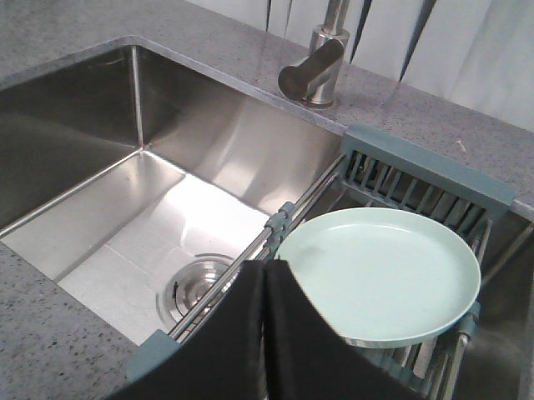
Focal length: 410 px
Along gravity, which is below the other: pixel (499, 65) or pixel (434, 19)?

Pixel (499, 65) is lower.

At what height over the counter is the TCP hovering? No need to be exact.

The tips are 0.17 m up.

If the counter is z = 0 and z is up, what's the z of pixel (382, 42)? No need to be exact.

Its height is 0.05 m.

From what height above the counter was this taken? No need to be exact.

The camera is at 0.27 m.

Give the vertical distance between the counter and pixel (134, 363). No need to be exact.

Its height is 0.00 m.

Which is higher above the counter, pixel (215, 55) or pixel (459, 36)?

Pixel (459, 36) is higher.

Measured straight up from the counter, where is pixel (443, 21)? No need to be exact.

Its height is 0.10 m.

